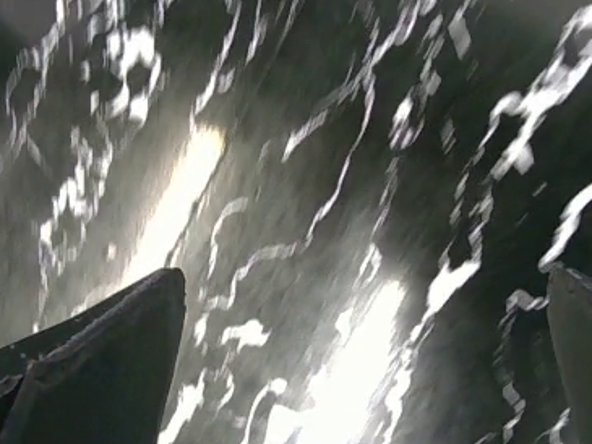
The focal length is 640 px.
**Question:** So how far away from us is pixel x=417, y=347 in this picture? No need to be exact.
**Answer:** 303 mm

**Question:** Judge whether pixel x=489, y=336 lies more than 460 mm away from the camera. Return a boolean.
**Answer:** false

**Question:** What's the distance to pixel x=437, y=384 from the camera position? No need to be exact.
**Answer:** 302 mm

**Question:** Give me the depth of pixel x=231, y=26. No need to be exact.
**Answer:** 312 mm

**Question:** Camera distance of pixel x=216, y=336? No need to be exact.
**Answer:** 326 mm

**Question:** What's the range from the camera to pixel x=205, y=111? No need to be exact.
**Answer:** 318 mm

